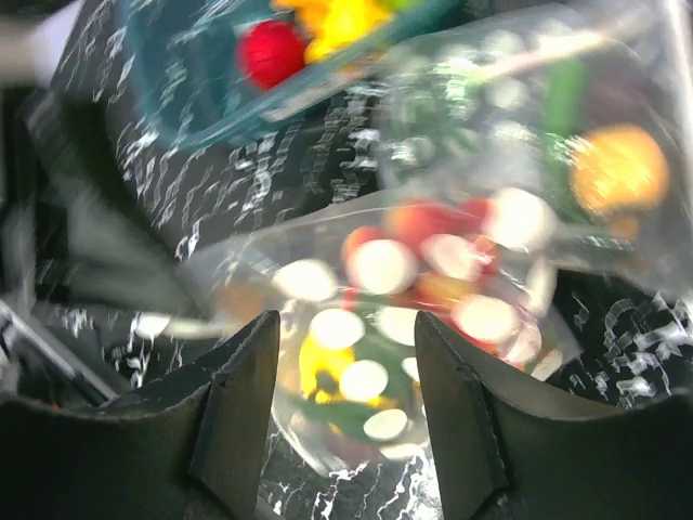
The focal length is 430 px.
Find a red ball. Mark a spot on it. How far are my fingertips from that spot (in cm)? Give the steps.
Where the fingertips would meet: at (345, 320), depth ≈ 14.9 cm
Red ball: at (271, 51), depth ≈ 41.0 cm
Ahead = object depth − fingertip depth = 41.0 − 14.9 = 26.1 cm
Right of the fingertips ≈ -7.6 cm
Down from the fingertips ≈ -22.7 cm
Total distance = √(ahead² + right² + down²) = √(26.1² + (-7.6)² + (-22.7)²) = 35.4 cm
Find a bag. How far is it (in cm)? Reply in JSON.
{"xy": [549, 111], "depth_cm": 34.8}
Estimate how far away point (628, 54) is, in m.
0.321
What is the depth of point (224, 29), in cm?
51.5
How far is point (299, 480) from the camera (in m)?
0.427
